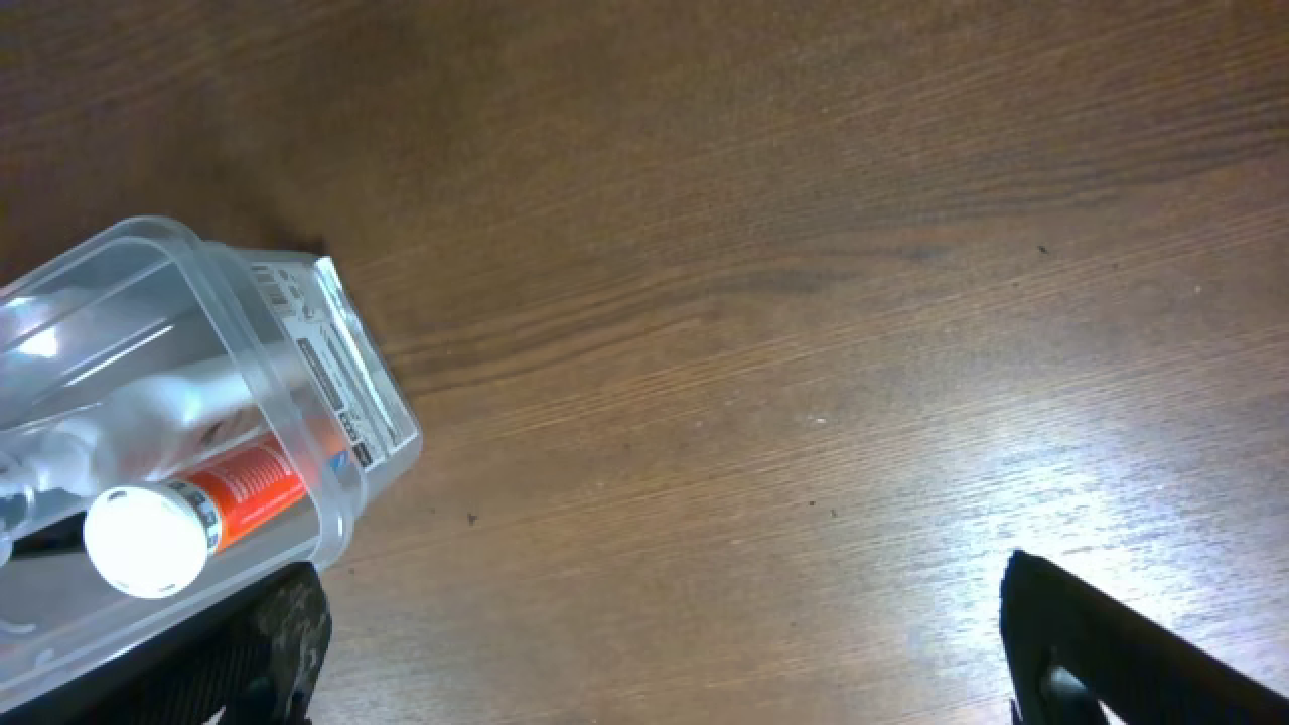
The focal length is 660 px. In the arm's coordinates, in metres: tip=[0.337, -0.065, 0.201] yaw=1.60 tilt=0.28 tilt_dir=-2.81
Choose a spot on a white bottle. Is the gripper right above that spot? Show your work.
White bottle: at (176, 415)
Where the gripper would land: (680, 364)
Offset right in the image ≈ -0.169 m
Offset up in the image ≈ -0.005 m
Image right, in the arm's axes = (cos(yaw), sin(yaw)) = (cos(1.60), sin(1.60)) = (-0.029, 1.000)
Image up, in the arm's axes = (-sin(yaw), cos(yaw)) = (-1.000, -0.029)
Move = offset right · image right + offset up · image up = -0.169 · (-0.029, 1.000) + (-0.005) · (-1.000, -0.029) = (0.010, -0.169) m
Target = tip + move = (0.337, -0.065) + (0.010, -0.169) = (0.347, -0.234) m
Distance to move = √(0.010² + (-0.169)²) = 0.169 m
Lined up (within 0.02 m)? 0.169 ≥ 0.02, so no
